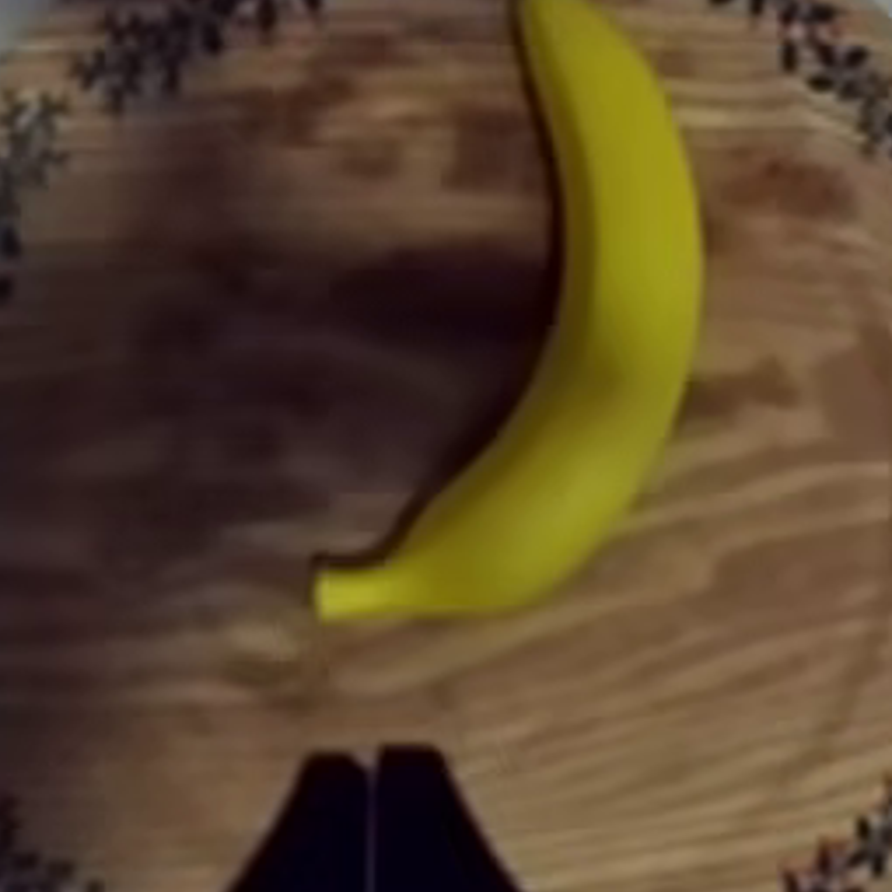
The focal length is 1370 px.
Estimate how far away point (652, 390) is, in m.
0.285
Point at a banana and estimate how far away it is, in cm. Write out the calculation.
Position in the image: (512, 526)
Endpoints: (454, 614), (646, 62)
Apparent size = √((646 − 454)² + (614 − 62)²) = 584 px
Actual size ≈ 12.7 cm
Distance = focal length × actual size ÷ apparent size = 1370 × 12.7 ÷ 584 = 29.8 cm
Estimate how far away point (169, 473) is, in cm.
30.0
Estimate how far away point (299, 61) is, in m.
0.290
